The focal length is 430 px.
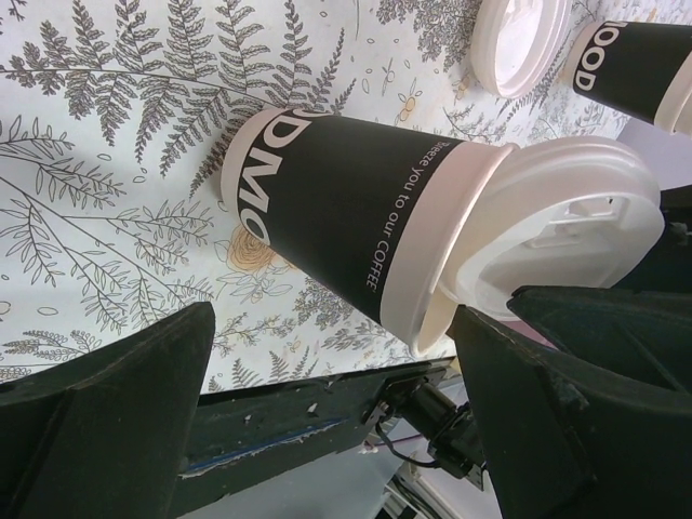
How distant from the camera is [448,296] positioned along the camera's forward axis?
16.4 centimetres

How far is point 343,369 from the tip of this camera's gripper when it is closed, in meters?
0.280

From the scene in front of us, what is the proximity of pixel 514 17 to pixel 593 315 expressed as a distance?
23.5 centimetres

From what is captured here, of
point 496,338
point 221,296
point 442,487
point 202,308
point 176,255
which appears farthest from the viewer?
point 442,487

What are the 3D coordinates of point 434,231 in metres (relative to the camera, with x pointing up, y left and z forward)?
(0.009, -0.029, 0.125)

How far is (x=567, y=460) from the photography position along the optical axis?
7.6 centimetres

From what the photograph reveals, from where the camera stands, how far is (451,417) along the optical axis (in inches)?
21.44

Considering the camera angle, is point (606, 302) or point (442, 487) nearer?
point (606, 302)

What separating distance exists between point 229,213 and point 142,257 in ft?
0.158

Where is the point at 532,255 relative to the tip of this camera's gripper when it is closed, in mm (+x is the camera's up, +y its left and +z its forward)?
(21, -72, 5)

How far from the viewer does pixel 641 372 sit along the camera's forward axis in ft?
0.520

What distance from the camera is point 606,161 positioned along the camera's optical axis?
0.136 meters

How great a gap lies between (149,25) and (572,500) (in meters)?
0.185

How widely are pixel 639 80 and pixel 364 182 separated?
365 mm

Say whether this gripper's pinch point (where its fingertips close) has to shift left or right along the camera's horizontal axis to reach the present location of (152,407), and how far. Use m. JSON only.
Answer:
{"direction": "left", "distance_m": 0.042}

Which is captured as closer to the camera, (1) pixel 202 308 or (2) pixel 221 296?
(1) pixel 202 308

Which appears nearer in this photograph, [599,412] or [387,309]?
[599,412]

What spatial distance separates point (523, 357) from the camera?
95 mm

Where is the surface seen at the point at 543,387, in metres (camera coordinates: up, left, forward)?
(-0.025, -0.042, 0.085)

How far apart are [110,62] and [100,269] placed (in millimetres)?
86

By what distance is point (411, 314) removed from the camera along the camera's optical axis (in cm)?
13.4

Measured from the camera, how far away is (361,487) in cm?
72.0

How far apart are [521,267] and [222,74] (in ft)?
0.475

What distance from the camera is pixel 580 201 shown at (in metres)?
0.134

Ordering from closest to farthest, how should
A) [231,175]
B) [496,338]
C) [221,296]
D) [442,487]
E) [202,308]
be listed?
1. [496,338]
2. [202,308]
3. [231,175]
4. [221,296]
5. [442,487]

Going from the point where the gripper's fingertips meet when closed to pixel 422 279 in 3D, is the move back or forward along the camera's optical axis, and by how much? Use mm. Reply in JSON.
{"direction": "back", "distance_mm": 22}

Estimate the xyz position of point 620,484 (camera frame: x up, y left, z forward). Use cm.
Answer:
(-3.4, -4.3, 6.4)
